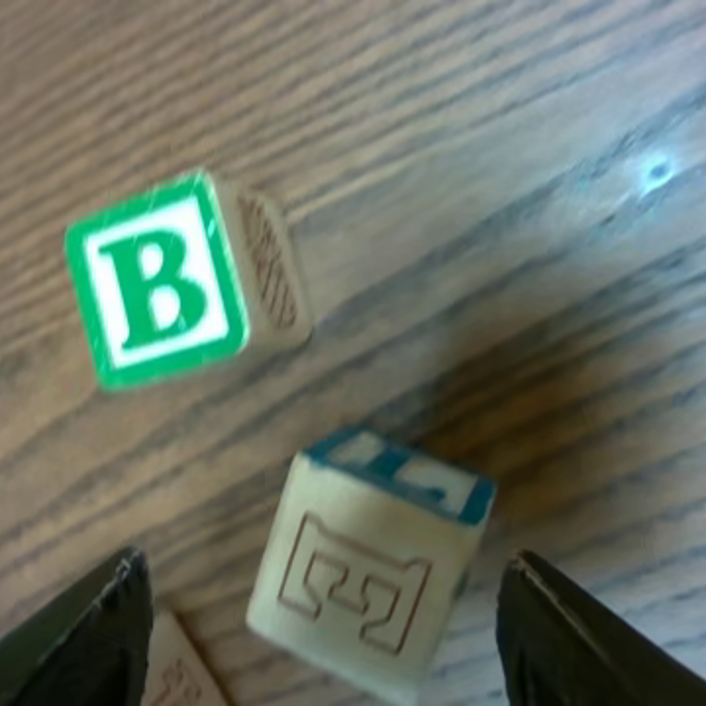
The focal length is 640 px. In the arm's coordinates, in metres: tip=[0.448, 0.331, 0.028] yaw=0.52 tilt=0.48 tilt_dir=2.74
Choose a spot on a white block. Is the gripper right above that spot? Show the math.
White block: at (381, 516)
Where the gripper would land: (323, 579)
Offset right in the picture ~ 0.008 m
Offset up in the picture ~ 0.010 m
Picture right, in the arm's axes = (cos(yaw), sin(yaw)) = (cos(0.52), sin(0.52)) = (0.868, 0.497)
Picture up, in the arm's axes = (-sin(yaw), cos(yaw)) = (-0.497, 0.868)
Move = offset right * picture right + offset up * picture up = 0.008 * (0.868, 0.497) + 0.010 * (-0.497, 0.868) = (0.002, 0.013) m
Goal = tip + move = (0.448, 0.331) + (0.002, 0.013) = (0.450, 0.344) m
Length of the move = sqrt(0.002**2 + 0.013**2) = 0.013 m
Lined up (within 0.02 m)? 0.013 < 0.02, so yes
